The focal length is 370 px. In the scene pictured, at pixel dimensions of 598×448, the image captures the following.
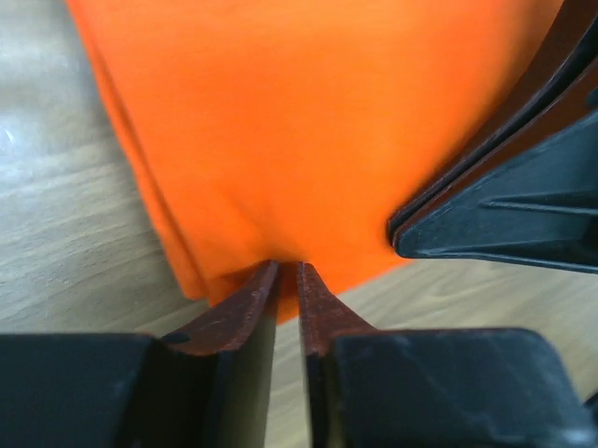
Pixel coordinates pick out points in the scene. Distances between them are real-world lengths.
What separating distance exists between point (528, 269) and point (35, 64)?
0.275m

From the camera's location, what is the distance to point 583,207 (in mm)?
132

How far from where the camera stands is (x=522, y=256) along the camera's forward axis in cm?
14.4

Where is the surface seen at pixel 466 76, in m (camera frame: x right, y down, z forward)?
(0.073, -0.068, 0.161)

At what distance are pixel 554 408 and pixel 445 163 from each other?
5.99 inches

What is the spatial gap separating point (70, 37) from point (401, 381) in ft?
0.420

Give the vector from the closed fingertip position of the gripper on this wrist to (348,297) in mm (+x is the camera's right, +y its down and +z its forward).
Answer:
(29, 17, 27)

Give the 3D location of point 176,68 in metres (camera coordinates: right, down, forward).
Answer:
(-0.038, -0.049, 0.111)

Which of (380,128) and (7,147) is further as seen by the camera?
(380,128)

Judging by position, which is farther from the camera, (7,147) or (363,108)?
(363,108)

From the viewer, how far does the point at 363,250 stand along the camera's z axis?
0.162m

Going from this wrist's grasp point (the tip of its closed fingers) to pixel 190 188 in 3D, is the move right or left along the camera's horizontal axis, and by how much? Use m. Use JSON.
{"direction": "left", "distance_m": 0.032}

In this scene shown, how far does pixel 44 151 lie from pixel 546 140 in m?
0.159

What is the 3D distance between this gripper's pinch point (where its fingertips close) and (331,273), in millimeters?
22

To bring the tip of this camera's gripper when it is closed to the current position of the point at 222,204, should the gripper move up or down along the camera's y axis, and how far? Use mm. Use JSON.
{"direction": "up", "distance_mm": 25}

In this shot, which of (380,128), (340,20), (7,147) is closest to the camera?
(7,147)

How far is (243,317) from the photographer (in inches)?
3.47

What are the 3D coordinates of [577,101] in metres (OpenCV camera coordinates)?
(0.088, -0.041, 0.115)

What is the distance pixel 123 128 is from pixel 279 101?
51 millimetres

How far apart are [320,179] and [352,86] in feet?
0.122

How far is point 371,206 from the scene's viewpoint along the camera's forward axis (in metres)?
0.158

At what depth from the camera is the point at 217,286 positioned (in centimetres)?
13.7

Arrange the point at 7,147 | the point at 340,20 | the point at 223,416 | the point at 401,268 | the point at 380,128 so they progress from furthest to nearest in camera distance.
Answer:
1. the point at 401,268
2. the point at 380,128
3. the point at 340,20
4. the point at 7,147
5. the point at 223,416

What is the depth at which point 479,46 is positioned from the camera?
0.158 m

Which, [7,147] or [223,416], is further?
[7,147]

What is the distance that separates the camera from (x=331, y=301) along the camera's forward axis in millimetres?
99

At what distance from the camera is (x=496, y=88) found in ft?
0.550
